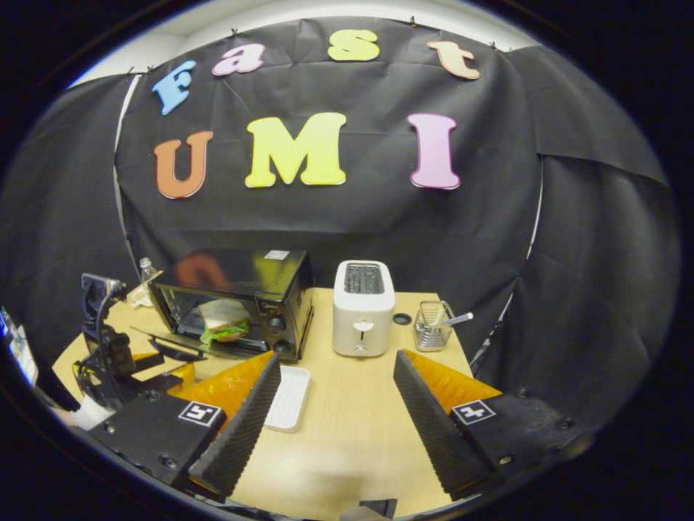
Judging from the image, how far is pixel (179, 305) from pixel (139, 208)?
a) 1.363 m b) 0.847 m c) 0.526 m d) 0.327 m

b) 0.847 m

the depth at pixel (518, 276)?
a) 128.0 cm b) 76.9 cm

b) 76.9 cm

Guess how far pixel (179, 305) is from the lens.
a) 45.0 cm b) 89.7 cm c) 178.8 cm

a) 45.0 cm

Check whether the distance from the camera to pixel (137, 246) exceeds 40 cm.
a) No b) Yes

b) Yes

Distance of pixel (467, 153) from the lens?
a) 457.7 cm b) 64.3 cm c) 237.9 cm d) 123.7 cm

b) 64.3 cm

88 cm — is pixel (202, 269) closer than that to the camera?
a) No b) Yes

b) Yes

